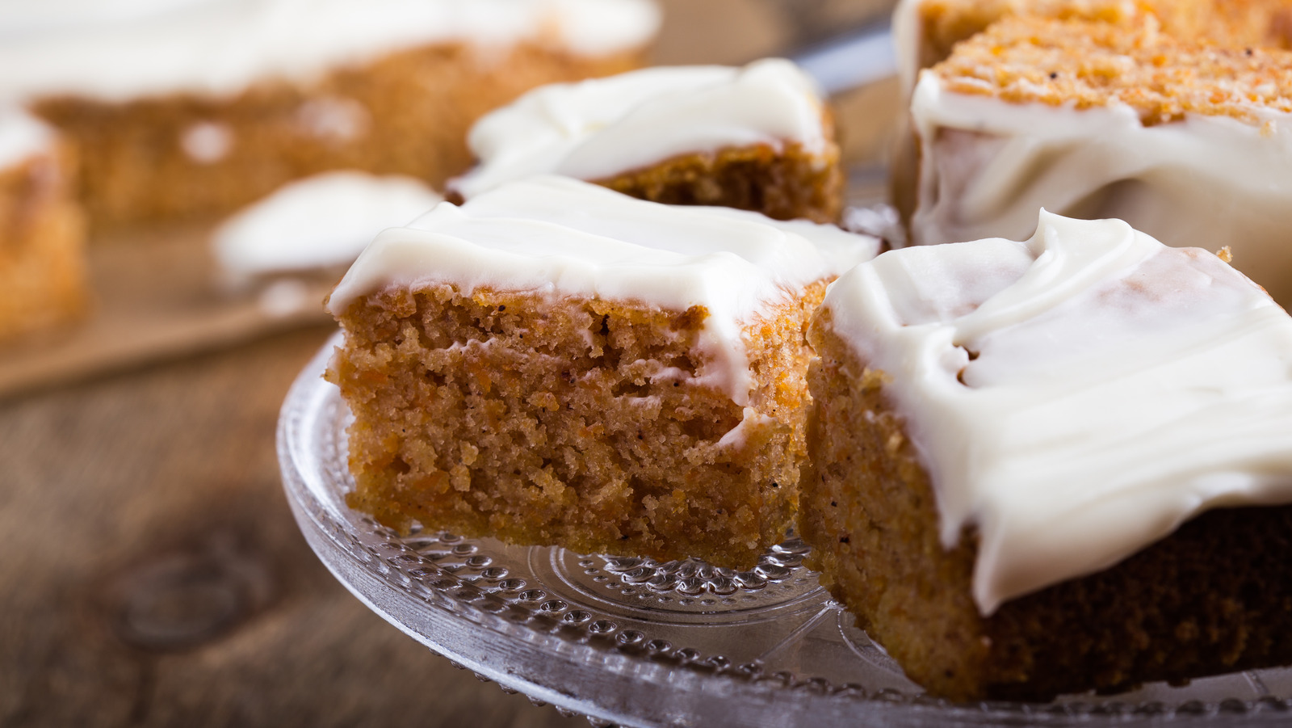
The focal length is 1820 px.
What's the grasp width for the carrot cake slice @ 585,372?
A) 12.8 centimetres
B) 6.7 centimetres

B

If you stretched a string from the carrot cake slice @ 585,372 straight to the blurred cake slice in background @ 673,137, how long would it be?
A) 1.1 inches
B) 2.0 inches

B

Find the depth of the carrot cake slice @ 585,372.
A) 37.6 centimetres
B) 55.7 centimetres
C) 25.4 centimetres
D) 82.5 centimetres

C

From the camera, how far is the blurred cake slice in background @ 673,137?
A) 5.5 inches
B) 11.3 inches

B

